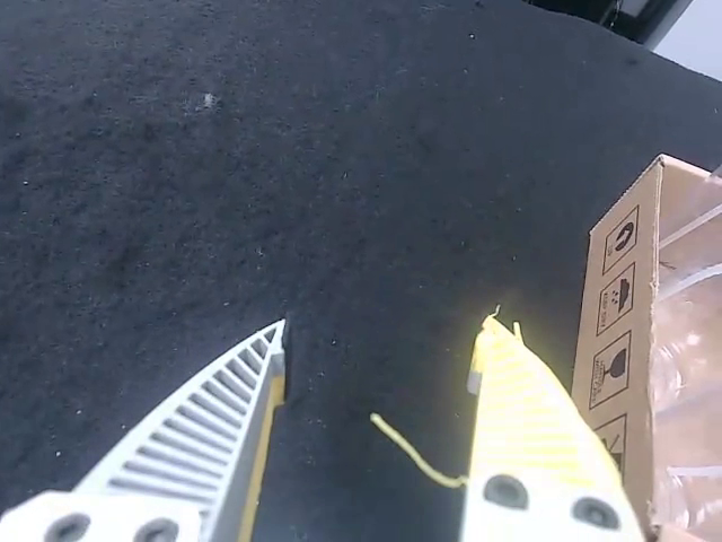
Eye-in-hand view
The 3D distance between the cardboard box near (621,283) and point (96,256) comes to 0.198m.
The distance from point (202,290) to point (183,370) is 0.031m.
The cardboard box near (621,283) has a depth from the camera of 0.196m.
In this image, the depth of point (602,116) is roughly 0.306m.
